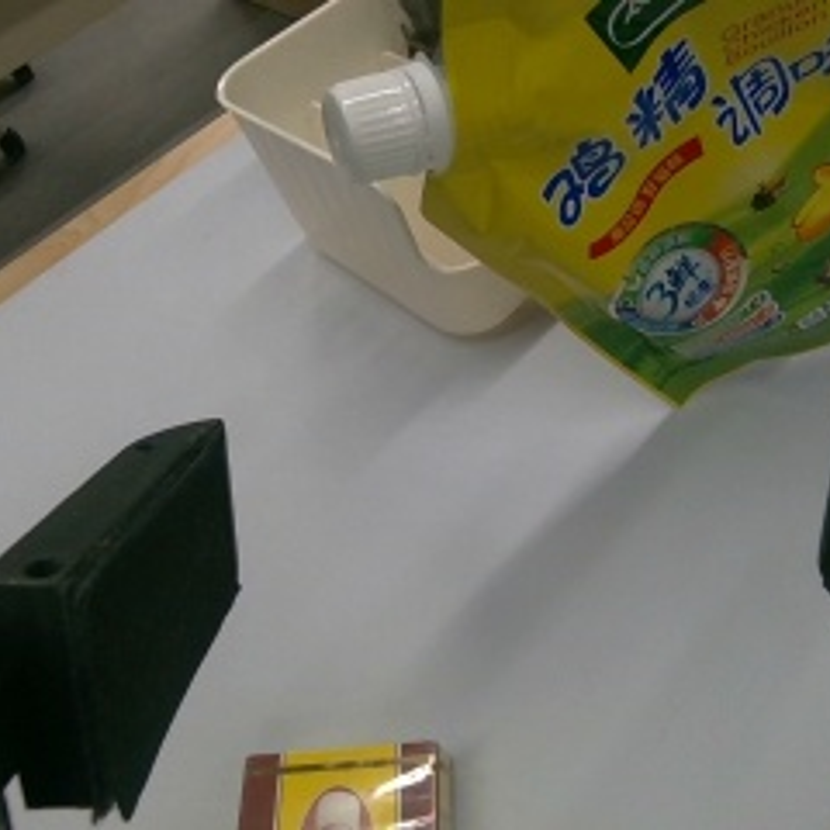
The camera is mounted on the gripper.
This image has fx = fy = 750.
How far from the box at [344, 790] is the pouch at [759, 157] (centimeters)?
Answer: Approximately 20.1 cm.
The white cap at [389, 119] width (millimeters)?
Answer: About 24 mm across.
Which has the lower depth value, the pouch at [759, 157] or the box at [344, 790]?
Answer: The pouch is in front.
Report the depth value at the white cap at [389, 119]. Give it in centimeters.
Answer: It's 14.1 cm away.
